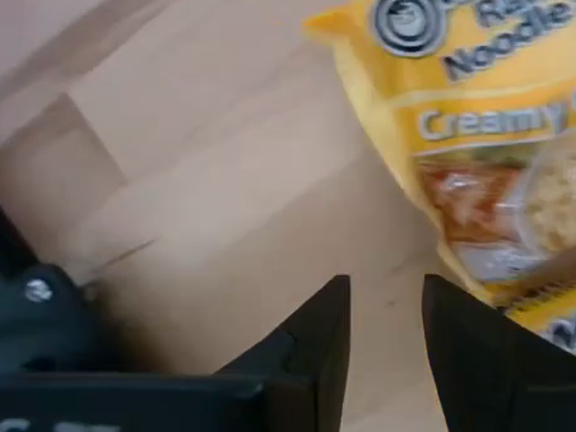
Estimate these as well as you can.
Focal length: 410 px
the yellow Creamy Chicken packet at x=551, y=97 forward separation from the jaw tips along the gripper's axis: 1.2 in
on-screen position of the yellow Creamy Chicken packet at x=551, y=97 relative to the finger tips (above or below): Above
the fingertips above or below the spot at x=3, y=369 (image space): Above
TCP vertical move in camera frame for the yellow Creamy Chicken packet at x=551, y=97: Up
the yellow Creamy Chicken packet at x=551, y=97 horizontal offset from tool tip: Right 2.0 in
